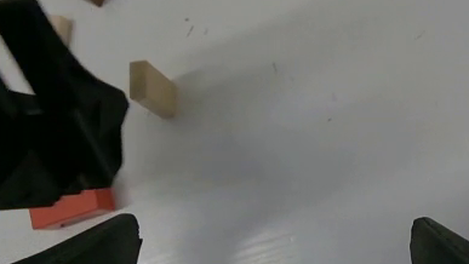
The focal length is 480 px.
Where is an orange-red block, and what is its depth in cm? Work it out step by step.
Location: (70, 210)
Opposite edges: (32, 221), (112, 195)
Size in the image = √((112 - 32)² + (221 - 195)²) = 84 px
Real size ≈ 6.5 cm
Distance from the camera = focal length · real size / size in the image = 480 · 6.5 / 84 = 37.1 cm
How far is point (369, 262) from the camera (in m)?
0.373
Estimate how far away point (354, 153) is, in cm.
38.7
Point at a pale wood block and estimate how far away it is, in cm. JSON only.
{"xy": [152, 89], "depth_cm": 36.2}
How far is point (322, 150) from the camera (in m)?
0.390
